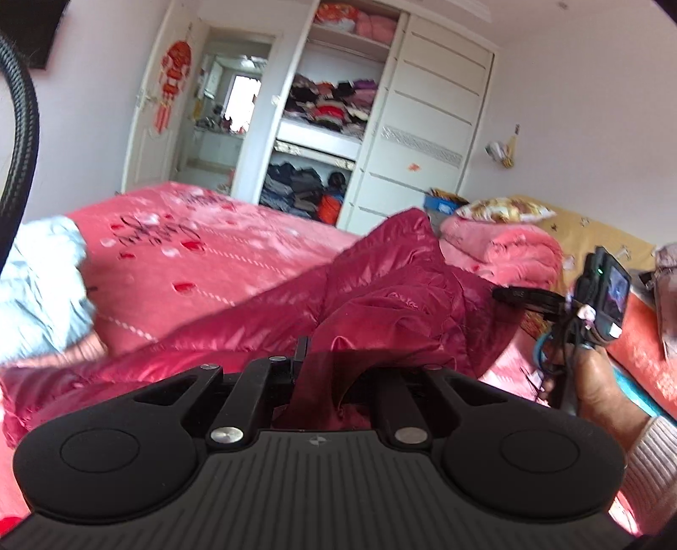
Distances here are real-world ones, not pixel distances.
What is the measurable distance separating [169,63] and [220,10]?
949mm

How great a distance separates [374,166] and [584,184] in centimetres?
178.9

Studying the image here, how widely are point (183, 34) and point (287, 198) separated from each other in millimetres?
1898

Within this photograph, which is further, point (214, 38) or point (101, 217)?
point (214, 38)

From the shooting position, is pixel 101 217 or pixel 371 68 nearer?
pixel 101 217

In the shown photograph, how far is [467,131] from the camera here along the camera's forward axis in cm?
245.0

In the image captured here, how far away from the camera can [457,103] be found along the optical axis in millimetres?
2387

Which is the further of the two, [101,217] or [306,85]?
[306,85]

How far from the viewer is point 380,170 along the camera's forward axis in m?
2.59

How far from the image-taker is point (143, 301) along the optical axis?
1.078 ft

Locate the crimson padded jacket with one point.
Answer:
[381, 296]

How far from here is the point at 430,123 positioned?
2456 mm

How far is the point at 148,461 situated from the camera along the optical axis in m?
0.04

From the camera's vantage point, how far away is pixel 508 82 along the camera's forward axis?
5.674 feet

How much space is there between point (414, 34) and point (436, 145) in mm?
1092

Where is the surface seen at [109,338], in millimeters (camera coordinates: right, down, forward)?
(-210, 71, 252)

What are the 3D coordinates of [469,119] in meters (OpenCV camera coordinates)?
(1.338, -1.338, 2.392)

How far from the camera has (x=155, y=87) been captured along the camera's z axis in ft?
6.79
